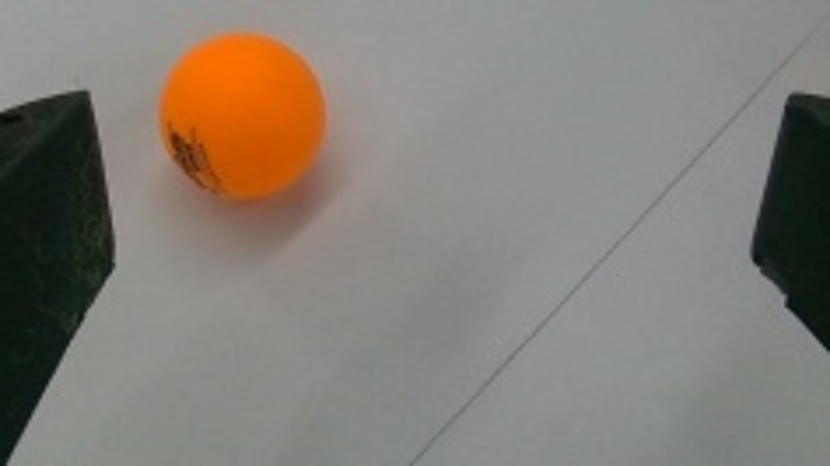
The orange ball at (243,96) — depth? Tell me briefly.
6.7 in, roughly.
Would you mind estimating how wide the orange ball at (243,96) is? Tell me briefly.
Best guess: 1.5 in.
